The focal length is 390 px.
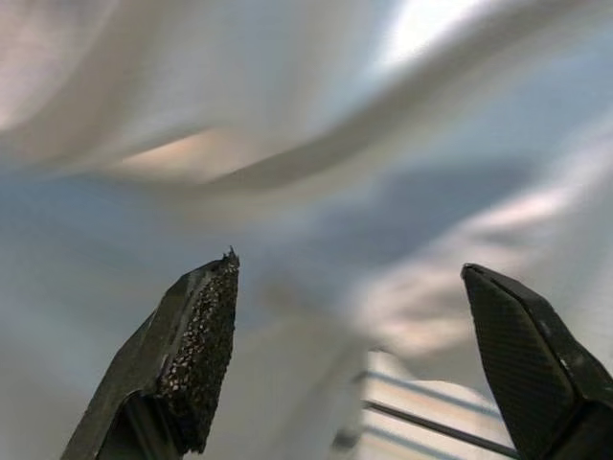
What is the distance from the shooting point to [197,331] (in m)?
0.08

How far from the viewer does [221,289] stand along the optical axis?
94 millimetres

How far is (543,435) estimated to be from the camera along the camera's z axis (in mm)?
75

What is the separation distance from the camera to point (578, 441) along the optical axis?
6.8cm

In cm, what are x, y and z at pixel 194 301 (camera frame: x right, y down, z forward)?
(-2.4, 1.6, 8.3)

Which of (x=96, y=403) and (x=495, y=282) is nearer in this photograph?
(x=96, y=403)

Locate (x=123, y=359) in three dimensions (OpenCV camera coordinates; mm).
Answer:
(-35, 25, 73)

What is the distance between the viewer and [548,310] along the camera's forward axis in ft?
0.27

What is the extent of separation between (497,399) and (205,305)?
7.2 centimetres

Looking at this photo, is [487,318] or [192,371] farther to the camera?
[487,318]

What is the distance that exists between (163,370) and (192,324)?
0.037ft

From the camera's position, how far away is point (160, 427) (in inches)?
2.74

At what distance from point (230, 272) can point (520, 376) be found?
0.07 meters

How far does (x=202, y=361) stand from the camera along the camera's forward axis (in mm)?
78

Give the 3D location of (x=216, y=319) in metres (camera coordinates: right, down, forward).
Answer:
(-0.020, 0.021, 0.087)

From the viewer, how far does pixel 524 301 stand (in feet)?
0.28

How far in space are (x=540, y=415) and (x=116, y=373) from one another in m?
0.08

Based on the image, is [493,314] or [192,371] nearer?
[192,371]

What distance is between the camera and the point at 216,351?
0.09 meters

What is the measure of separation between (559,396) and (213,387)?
0.07 m
